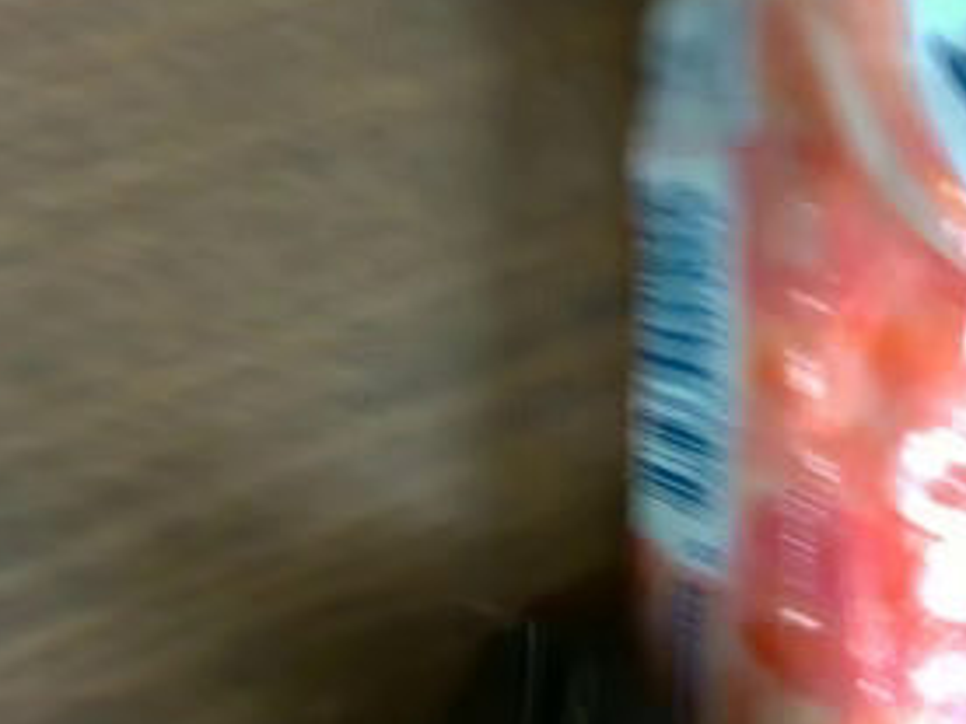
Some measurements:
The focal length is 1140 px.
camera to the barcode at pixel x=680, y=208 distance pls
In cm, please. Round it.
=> 9 centimeters.
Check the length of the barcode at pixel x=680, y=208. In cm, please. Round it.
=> 3 centimeters.
